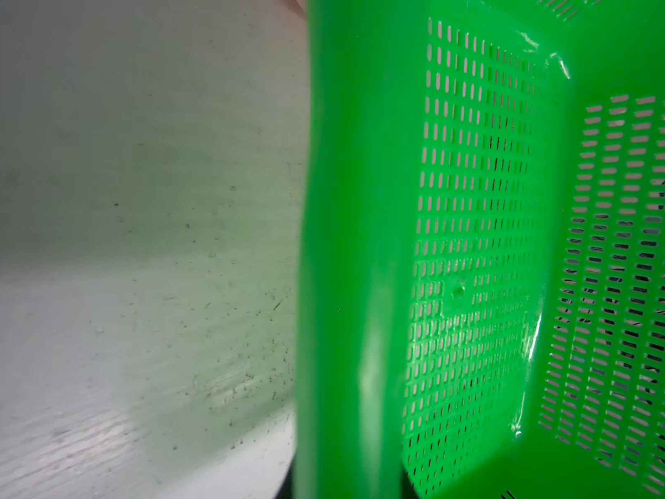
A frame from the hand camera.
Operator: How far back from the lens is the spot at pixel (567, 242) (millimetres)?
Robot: 212 millimeters.
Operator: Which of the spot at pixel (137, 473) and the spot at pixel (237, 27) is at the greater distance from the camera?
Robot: The spot at pixel (237, 27).
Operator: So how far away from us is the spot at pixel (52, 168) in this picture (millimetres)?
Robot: 152 millimeters.
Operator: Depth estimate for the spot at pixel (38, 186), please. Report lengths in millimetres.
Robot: 149 millimeters.
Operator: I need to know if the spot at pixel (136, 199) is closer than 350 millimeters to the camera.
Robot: Yes.
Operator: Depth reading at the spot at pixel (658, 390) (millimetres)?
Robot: 174 millimeters.
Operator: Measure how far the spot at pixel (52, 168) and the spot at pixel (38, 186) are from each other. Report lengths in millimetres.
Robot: 11 millimeters.
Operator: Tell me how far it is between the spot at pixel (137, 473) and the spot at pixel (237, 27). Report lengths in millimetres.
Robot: 293 millimeters.
